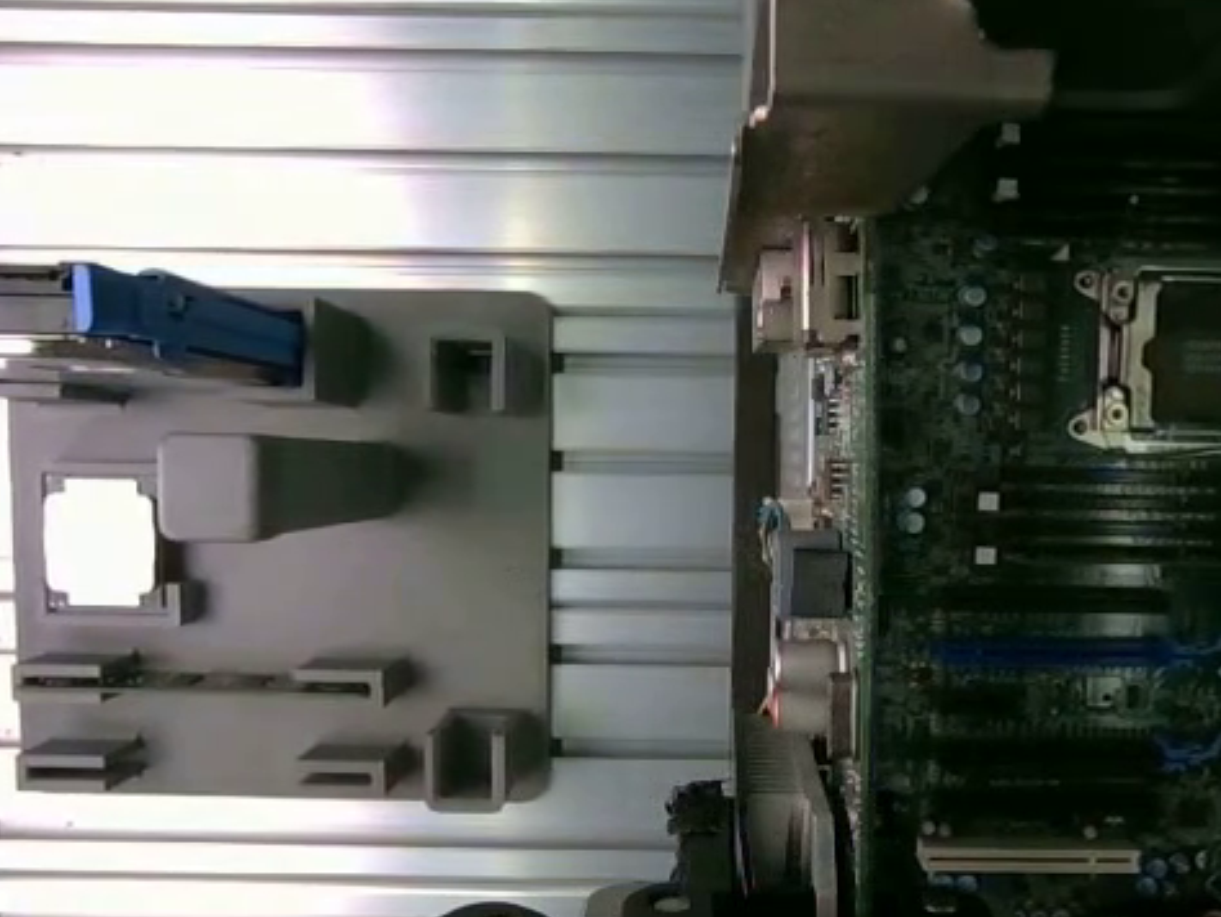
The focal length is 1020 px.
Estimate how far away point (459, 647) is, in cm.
41.3
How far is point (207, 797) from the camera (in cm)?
42.3
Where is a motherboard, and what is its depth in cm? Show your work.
Position in the image: (1186, 413)
Endpoints: (1187, 122), (1187, 902)
Apparent span = 902 - 122 = 780 px
Actual span ≈ 30.6 cm
Distance = focal length × actual span / apparent span = 1020 × 30.6 / 780 = 40.0 cm
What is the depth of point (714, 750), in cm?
42.0
